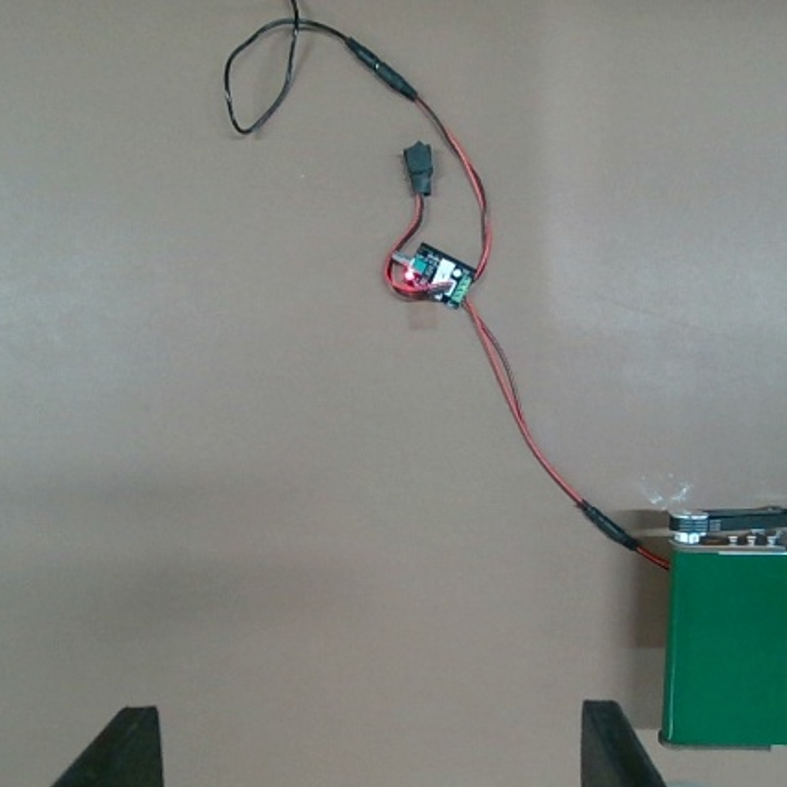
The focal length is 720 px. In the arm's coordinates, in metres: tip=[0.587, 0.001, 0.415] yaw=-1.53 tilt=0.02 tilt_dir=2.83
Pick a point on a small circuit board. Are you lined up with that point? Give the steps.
Small circuit board: at (434, 268)
Going straight down, the gripper lands at: (412, 468)
Gap right in the picture ≈ 0.021 m
Gap up in the picture ≈ 0.159 m
Picture right, in the arm's axes = (cos(yaw), sin(yaw)) = (cos(-1.53), sin(-1.53)) = (0.041, -0.999)
Picture up, in the arm's axes = (-sin(yaw), cos(yaw)) = (0.999, 0.041)
Move = gap right · picture right + gap up · picture up = 0.021 · (0.041, -0.999) + 0.159 · (0.999, 0.041) = (0.160, -0.014) m
Target = tip + move = (0.587, 0.001) + (0.160, -0.014) = (0.747, -0.013) m
Length of the move = √(0.160² + (-0.014)²) = 0.161 m
Lined up (within 0.02 m)? 0.161 ≥ 0.02, so no
